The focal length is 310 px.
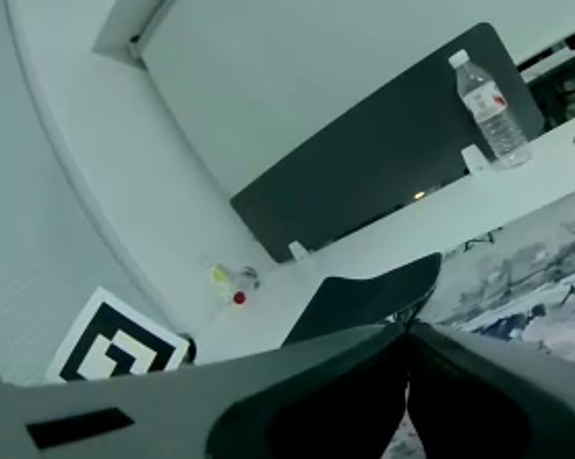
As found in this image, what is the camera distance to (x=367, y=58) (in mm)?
697

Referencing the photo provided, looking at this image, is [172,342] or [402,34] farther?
[402,34]

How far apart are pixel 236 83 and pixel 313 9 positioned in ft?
1.10

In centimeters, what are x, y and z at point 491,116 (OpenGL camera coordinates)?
(31.8, 17.7, -40.3)

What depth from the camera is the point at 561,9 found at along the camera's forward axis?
1.299ft

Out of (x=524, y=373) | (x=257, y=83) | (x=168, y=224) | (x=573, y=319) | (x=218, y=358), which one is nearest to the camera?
(x=524, y=373)

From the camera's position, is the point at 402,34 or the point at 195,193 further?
the point at 195,193

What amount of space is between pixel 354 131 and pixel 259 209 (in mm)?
365

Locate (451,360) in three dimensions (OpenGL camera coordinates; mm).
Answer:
(41, -38, -76)

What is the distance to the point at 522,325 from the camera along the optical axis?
20.9 centimetres

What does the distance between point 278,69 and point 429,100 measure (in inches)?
19.43

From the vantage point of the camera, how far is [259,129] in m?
0.97

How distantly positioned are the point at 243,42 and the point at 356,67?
371 millimetres

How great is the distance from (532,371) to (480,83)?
0.49 m

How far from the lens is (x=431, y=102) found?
510mm

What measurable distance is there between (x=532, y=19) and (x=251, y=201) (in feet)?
2.79

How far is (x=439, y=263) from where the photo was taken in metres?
0.38

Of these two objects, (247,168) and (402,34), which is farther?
(247,168)

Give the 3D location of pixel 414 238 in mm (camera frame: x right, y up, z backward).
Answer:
(210, -21, -502)

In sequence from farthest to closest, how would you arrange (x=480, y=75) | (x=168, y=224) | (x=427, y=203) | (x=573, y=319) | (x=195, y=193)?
(x=195, y=193) > (x=168, y=224) > (x=427, y=203) > (x=480, y=75) > (x=573, y=319)

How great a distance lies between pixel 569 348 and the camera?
0.16 meters

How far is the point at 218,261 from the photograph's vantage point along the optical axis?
105.2 centimetres

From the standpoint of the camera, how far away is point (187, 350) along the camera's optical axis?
0.19 meters
